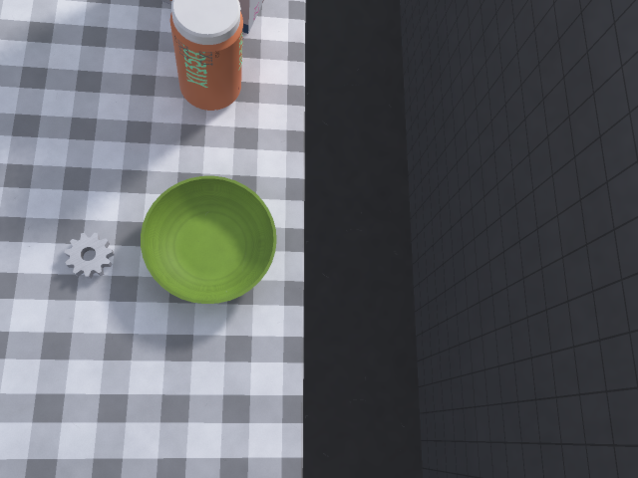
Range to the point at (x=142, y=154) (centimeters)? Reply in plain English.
64.2cm from the camera.
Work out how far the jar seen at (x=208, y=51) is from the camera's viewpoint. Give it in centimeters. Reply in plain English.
Close to 56.0cm.
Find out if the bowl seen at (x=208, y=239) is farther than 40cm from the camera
Yes.
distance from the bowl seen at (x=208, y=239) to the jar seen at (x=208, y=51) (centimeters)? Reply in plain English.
About 17.9cm apart.
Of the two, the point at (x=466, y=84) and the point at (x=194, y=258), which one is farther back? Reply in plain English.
the point at (x=466, y=84)
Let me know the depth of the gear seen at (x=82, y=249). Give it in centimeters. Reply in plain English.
59.4cm, roughly.
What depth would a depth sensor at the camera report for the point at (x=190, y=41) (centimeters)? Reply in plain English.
The point at (x=190, y=41) sits about 55.7cm away.
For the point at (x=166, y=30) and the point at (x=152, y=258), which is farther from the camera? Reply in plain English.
The point at (x=166, y=30) is further.
